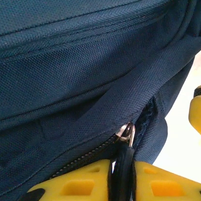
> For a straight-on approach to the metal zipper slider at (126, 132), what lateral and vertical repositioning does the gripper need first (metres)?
0.002 metres to the right; 0.019 metres up.
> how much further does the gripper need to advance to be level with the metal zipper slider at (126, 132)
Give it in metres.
0.006 metres.
